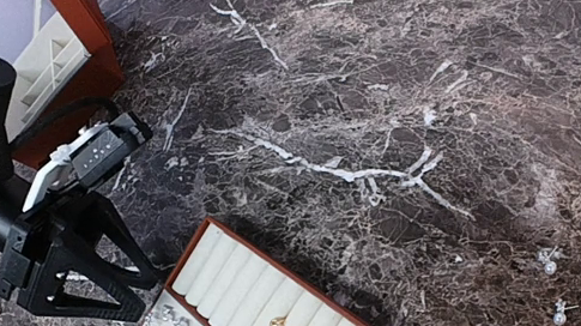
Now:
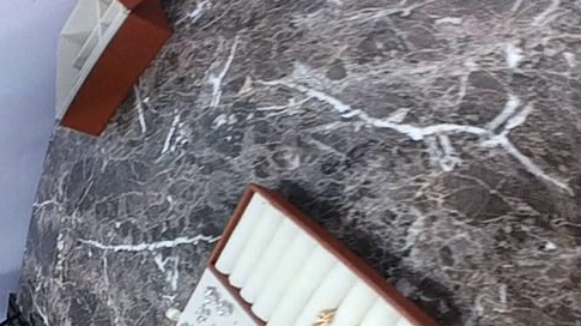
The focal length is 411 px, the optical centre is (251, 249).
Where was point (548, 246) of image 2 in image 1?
[456, 259]
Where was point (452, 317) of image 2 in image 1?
[382, 319]
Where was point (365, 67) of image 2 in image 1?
[307, 122]
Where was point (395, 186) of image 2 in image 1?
[331, 218]
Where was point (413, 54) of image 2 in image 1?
[348, 113]
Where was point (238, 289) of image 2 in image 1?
[195, 306]
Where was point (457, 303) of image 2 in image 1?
[385, 308]
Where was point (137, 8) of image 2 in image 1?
[96, 53]
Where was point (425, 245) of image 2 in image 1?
[357, 264]
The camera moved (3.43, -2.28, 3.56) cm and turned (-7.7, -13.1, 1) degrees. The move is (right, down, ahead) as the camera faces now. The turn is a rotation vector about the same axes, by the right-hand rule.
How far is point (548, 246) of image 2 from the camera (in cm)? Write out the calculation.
In image 1: (456, 259)
Lens distortion: too large to triangulate
Depth: about 15.1 cm
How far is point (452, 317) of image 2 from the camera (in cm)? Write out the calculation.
In image 1: (382, 319)
Lens distortion: too large to triangulate
Depth: about 18.0 cm
